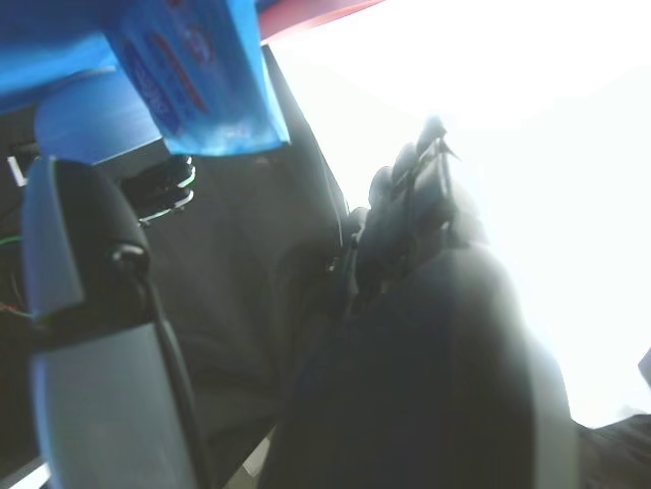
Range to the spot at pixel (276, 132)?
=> 14.3 centimetres.
